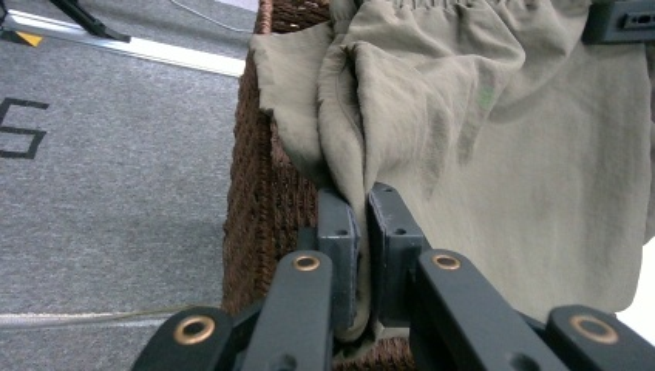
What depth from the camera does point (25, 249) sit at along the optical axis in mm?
775

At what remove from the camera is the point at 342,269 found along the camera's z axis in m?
0.083

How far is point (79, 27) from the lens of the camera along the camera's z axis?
1.159 meters

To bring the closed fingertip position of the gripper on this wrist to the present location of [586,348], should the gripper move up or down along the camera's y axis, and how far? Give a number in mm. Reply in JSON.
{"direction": "down", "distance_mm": 18}

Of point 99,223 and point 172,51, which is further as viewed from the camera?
point 172,51

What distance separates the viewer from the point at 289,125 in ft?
0.402

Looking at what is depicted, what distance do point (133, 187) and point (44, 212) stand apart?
204 mm

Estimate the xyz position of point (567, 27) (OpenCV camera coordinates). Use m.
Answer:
(0.158, -0.104, 0.219)

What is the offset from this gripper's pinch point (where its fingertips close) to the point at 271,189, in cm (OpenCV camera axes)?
(-4.1, -0.5, 7.4)

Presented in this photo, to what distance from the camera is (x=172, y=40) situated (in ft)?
4.368

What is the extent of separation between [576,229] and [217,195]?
940 millimetres

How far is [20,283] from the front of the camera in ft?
2.431

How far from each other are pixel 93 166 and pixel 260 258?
976 mm

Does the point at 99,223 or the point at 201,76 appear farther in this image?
the point at 201,76

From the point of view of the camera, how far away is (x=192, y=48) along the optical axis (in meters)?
1.352

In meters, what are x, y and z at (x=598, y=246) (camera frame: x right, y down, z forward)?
(0.188, 0.042, 0.231)

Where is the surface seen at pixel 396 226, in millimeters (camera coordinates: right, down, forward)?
(17, 10, 85)

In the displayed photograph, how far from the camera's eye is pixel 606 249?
231 mm

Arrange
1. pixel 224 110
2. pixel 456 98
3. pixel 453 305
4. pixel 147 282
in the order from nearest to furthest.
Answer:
pixel 453 305, pixel 456 98, pixel 147 282, pixel 224 110

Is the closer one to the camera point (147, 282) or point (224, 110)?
point (147, 282)

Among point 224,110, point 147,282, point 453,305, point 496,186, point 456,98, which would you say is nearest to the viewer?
point 453,305

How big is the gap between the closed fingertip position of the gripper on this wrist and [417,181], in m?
0.070

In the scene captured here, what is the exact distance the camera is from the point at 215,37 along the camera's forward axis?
1.437m

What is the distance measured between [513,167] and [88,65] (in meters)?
1.317

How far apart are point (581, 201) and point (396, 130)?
18.2cm

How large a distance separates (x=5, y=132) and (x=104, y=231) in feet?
1.283

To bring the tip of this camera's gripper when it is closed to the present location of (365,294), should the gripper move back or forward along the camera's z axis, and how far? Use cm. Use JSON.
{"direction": "back", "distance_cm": 2.0}
